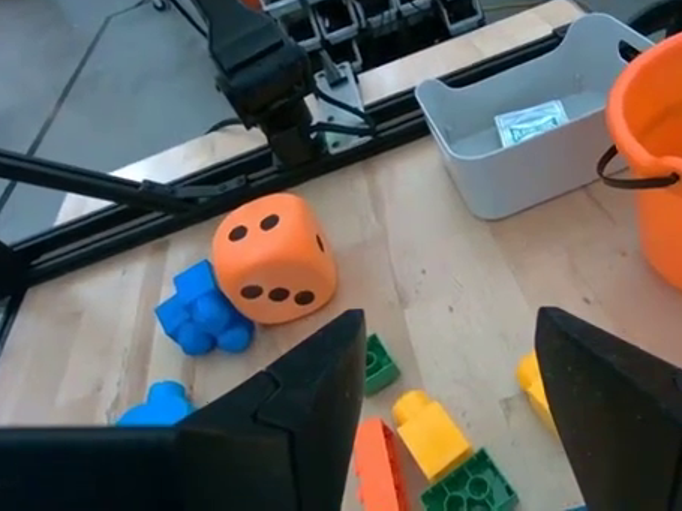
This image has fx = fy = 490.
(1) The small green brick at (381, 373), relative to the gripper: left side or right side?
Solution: left
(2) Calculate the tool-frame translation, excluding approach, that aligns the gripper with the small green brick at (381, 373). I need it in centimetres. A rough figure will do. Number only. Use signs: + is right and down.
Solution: [-3, 15]
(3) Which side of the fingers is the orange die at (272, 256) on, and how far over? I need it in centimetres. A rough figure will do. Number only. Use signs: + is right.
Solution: -11
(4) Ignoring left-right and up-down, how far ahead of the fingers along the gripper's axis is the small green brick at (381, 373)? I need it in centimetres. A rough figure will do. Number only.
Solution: 19
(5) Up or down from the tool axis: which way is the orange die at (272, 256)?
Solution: down
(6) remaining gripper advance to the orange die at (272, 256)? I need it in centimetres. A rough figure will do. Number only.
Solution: 24
